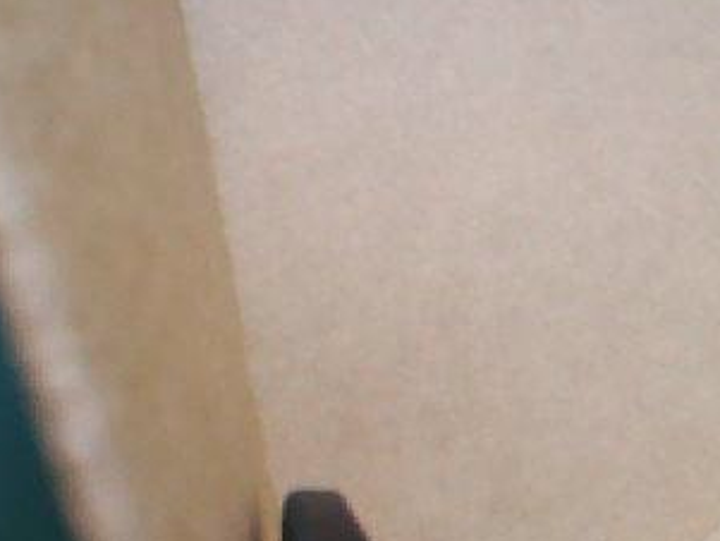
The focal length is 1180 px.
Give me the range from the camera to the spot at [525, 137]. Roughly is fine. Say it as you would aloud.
eighteen centimetres
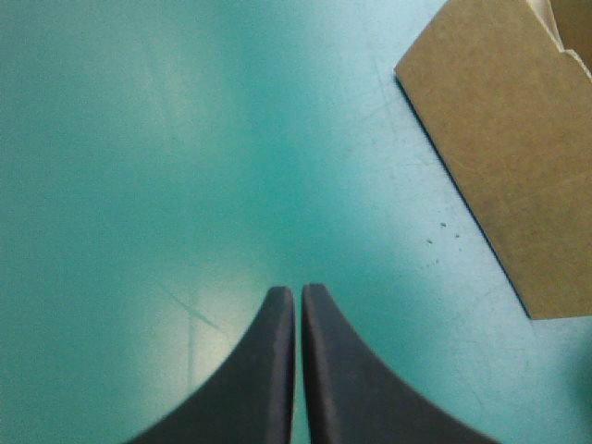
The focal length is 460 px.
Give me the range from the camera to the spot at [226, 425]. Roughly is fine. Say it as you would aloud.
six centimetres
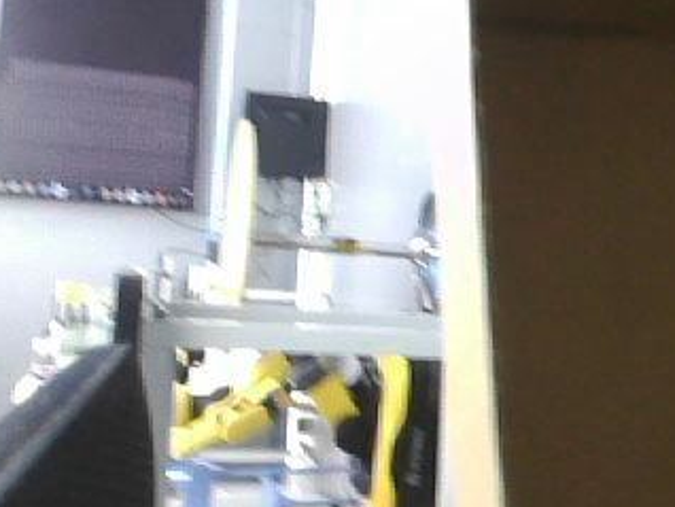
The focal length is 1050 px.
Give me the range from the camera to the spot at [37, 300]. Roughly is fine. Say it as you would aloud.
five hundred twenty-nine centimetres
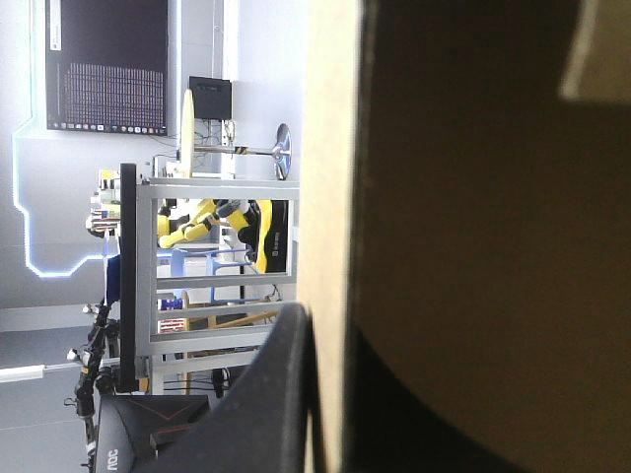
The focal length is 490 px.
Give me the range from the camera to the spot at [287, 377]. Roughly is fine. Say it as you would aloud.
eight centimetres
